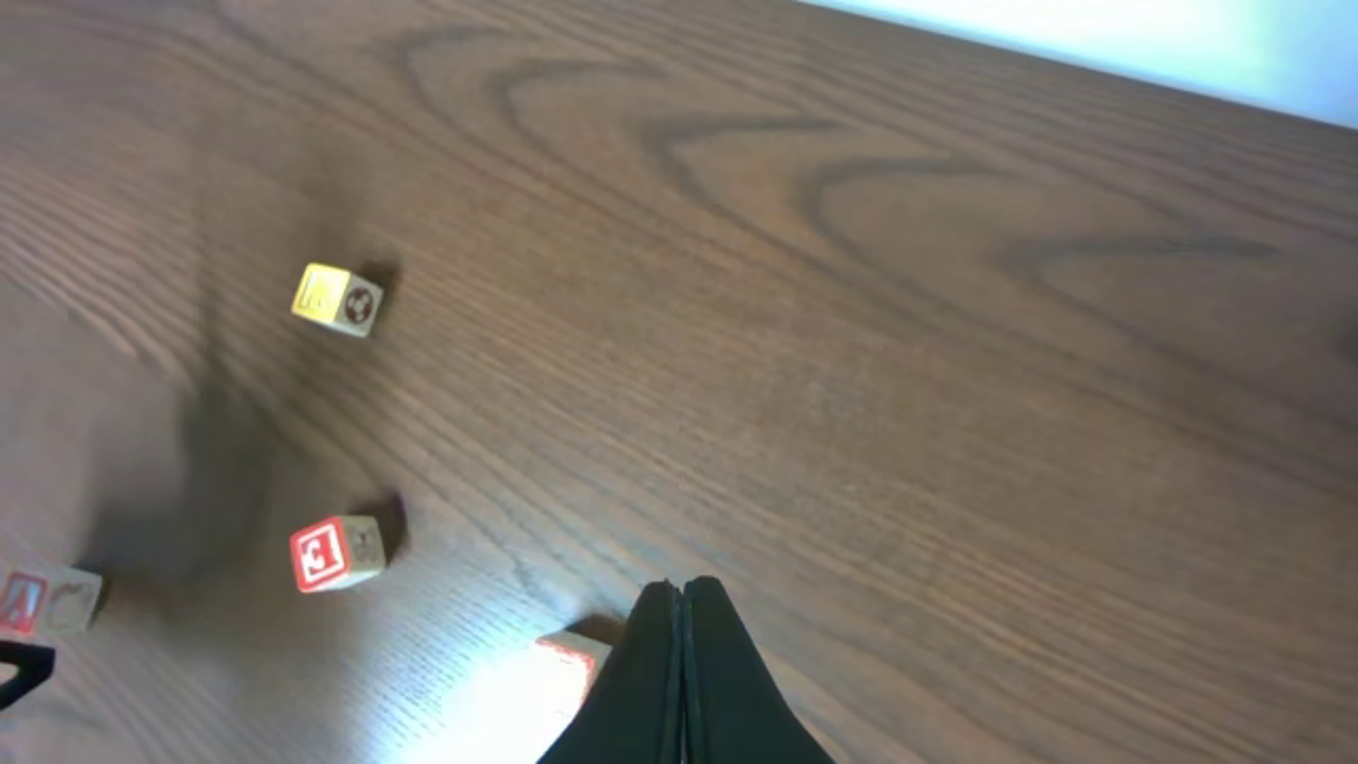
true width of the block at (336, 300) - 0.03 m
